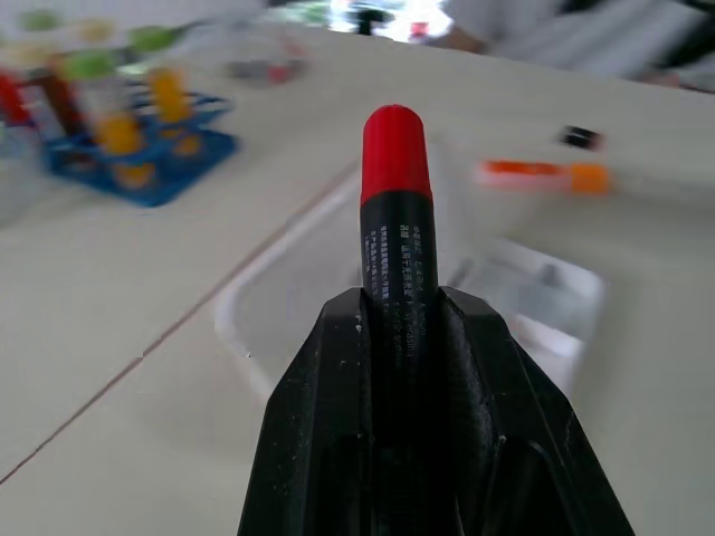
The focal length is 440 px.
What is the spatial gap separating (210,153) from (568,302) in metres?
0.345

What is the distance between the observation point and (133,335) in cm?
28.7

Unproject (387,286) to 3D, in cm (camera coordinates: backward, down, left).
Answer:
(-8.9, 0.4, -0.6)

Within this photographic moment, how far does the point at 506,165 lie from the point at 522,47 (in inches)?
24.15

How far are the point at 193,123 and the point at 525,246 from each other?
31.3 cm

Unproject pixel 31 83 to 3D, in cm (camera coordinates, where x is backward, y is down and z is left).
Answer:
(-35.4, -15.1, 26.3)

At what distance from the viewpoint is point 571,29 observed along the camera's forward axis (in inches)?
31.95

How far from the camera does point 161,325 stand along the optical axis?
0.959 ft

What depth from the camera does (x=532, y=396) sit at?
0.061m

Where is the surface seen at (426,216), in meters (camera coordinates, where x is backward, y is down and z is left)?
(-0.100, -0.012, -0.016)

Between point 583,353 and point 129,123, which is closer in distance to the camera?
point 583,353

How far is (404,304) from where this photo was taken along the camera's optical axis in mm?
86

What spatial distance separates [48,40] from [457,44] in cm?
76.1

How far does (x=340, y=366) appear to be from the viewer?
2.53 inches

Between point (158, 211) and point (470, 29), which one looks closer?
point (158, 211)

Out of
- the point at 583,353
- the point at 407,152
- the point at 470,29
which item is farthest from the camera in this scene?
the point at 470,29

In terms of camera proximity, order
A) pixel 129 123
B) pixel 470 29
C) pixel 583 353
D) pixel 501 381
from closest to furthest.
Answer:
pixel 501 381 < pixel 583 353 < pixel 129 123 < pixel 470 29

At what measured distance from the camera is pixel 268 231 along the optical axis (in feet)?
1.184

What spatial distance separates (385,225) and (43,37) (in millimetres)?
408

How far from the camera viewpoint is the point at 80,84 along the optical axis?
327 mm

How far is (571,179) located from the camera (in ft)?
1.258

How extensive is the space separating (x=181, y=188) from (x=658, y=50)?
85.4cm

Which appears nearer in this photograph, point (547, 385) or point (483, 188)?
point (547, 385)
